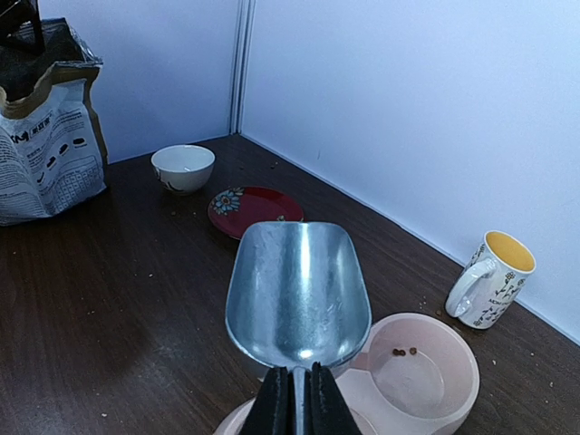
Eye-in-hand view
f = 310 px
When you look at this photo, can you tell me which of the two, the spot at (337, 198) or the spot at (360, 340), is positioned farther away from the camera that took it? the spot at (337, 198)
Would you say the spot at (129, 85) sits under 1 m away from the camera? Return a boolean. true
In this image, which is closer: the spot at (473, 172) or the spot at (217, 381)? the spot at (217, 381)
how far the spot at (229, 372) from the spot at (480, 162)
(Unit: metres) 0.485 m
